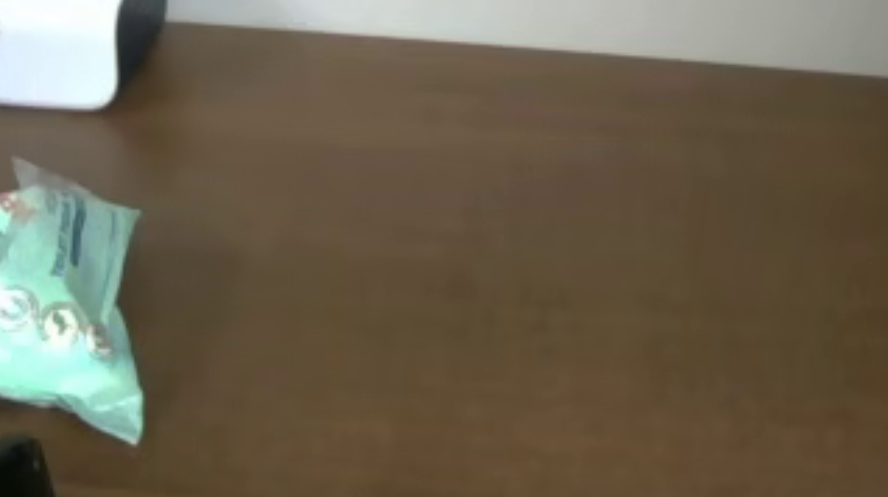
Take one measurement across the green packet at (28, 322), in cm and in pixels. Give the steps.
Physical size ≈ 8.1 cm
Endpoints: (3, 397), (74, 185)
Apparent size = √((74 − 3)² + (397 − 185)²) = 224 px
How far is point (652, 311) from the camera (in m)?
0.390
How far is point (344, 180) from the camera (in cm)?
46.3
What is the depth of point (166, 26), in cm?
61.8
